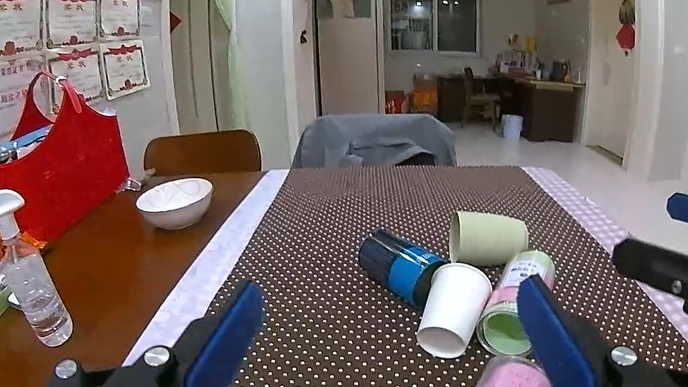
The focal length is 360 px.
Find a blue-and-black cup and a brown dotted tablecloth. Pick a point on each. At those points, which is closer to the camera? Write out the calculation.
Blue-and-black cup: at (399, 268), depth: about 41.4 cm
Brown dotted tablecloth: at (326, 377), depth: about 31.8 cm
Comparison: 31.8 < 41.4
Closer: brown dotted tablecloth
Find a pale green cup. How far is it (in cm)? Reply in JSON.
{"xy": [486, 237], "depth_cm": 46.6}
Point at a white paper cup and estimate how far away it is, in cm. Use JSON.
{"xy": [452, 308], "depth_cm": 34.2}
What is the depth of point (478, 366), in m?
0.329
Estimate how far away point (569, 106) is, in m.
3.771
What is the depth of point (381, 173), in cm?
87.3
